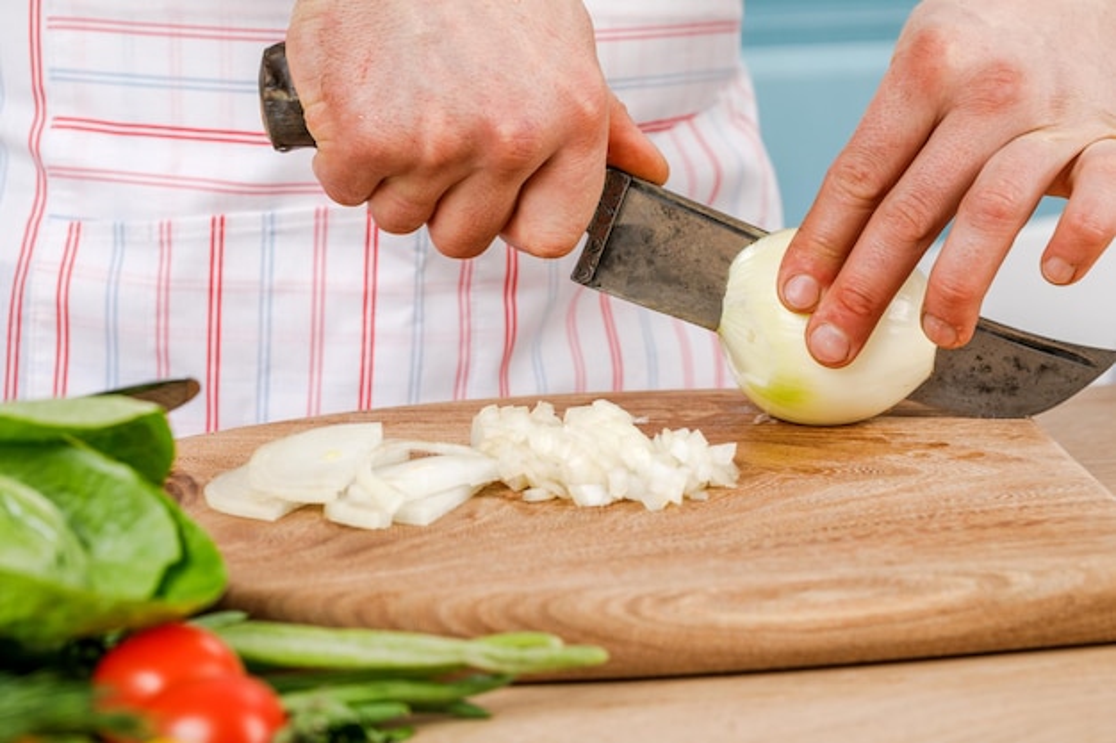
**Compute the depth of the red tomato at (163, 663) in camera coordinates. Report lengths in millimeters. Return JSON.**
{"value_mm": 706}

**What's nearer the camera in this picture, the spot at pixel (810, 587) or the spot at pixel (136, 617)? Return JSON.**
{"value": "spot at pixel (136, 617)"}

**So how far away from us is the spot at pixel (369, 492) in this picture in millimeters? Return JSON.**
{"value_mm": 893}

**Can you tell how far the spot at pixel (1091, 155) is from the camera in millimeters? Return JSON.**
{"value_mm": 960}

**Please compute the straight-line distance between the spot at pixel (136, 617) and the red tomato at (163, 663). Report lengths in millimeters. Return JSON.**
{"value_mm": 19}

